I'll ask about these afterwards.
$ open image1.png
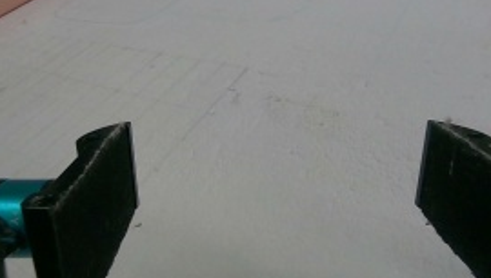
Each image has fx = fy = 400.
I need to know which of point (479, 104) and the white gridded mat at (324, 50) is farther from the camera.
The white gridded mat at (324, 50)
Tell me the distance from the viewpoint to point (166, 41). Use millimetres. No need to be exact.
~310 millimeters
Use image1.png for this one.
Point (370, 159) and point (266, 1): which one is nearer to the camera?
Point (370, 159)
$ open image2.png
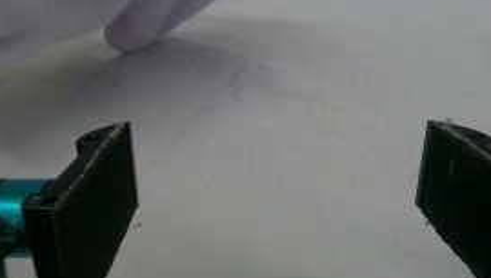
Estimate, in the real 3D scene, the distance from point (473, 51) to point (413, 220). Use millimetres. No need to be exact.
~124 millimeters
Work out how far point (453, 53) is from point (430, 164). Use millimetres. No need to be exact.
~157 millimeters
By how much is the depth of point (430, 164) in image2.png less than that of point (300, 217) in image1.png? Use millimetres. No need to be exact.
70 millimeters
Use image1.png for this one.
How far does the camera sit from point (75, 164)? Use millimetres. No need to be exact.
~79 millimeters
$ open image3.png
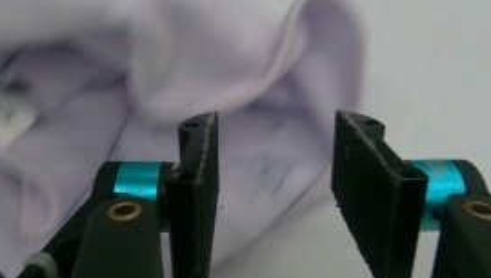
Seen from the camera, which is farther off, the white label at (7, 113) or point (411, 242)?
The white label at (7, 113)
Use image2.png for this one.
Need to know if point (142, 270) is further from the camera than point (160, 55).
No
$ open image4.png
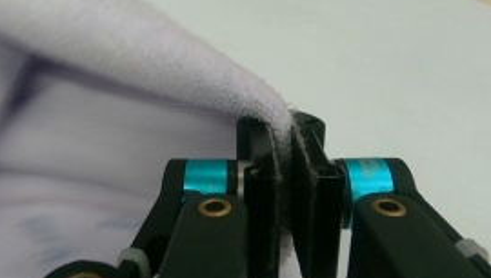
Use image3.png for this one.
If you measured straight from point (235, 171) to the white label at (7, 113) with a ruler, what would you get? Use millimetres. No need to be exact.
~100 millimeters
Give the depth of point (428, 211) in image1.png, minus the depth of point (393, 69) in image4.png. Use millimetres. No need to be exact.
-108 millimeters
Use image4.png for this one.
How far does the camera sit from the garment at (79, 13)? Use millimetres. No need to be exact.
~108 millimeters
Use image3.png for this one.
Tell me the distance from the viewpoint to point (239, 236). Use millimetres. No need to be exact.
~161 millimeters
